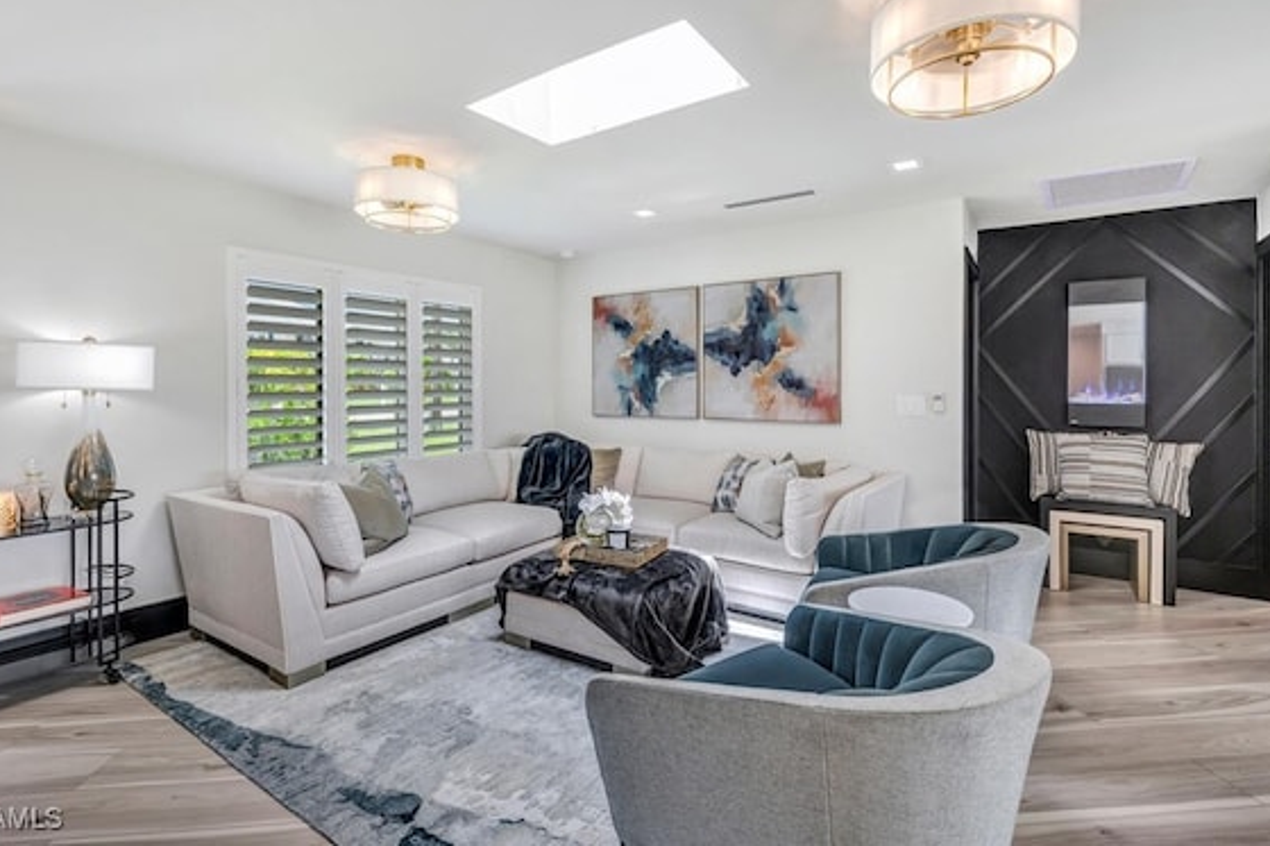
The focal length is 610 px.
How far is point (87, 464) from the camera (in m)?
2.84
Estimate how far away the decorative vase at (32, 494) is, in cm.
275.2
